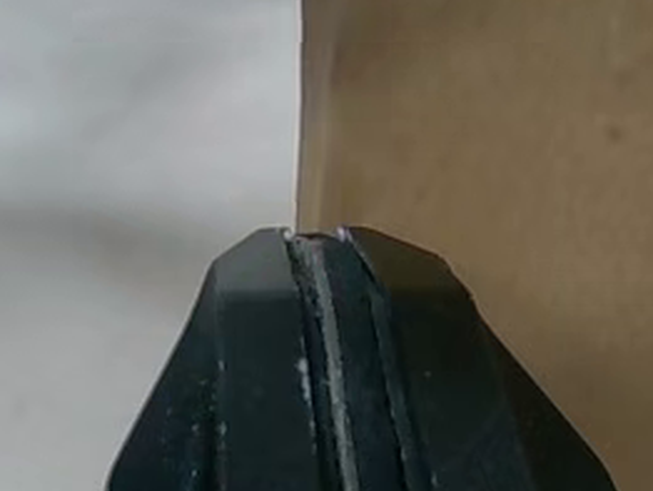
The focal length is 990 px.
**Question:** Depth to the spot at column 479, row 125, please. No need to be exact.
**Answer:** 86 mm

**Question:** Need depth of the spot at column 492, row 342 from the camera. No need to be exact.
**Answer:** 73 mm

**Question:** Quick one: depth of the spot at column 631, row 372? No need to be exact.
**Answer:** 95 mm

**Question:** From this vantage point, how far off is the spot at column 564, row 203? No need to be exact.
**Answer:** 88 mm

**Question:** Work out how far the spot at column 639, row 210 is from the camera's viewpoint. No need to be exact.
**Answer:** 88 mm

**Question:** Find the distance between the spot at column 619, row 203 and the camera. No need to be exact.
**Answer:** 88 mm

**Question:** Along the viewing direction, how far away is the spot at column 330, row 128? No need to be exact.
**Answer:** 90 mm

